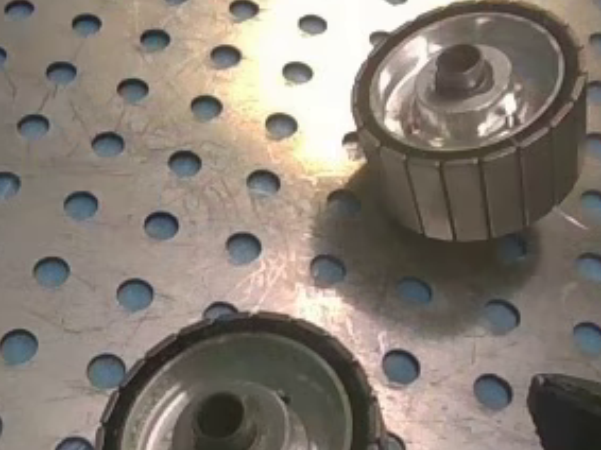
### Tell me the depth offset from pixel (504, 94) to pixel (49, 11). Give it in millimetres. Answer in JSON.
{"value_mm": 37}

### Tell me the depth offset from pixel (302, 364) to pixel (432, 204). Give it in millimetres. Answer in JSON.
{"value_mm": 30}

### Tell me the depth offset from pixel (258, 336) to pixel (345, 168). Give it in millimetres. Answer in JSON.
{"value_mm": 47}

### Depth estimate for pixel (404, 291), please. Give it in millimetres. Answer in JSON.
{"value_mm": 147}

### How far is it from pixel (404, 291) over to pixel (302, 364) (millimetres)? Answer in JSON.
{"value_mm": 40}

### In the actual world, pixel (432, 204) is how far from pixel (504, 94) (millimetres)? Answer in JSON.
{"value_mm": 20}

